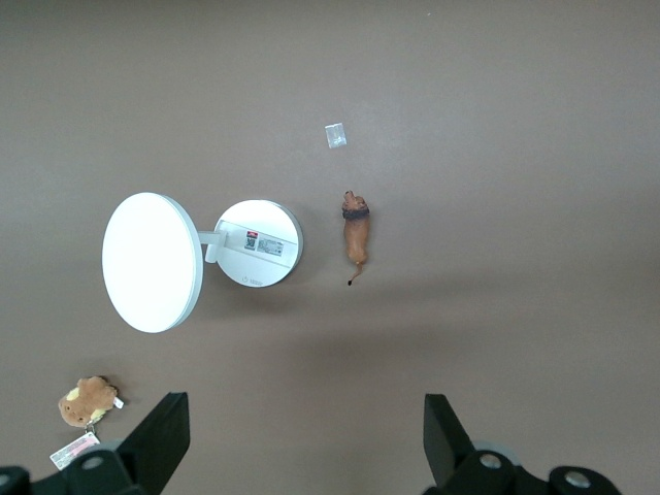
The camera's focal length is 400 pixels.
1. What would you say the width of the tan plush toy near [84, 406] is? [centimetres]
5.6
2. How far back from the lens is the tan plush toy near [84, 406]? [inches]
23.0
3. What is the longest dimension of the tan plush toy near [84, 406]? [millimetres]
83
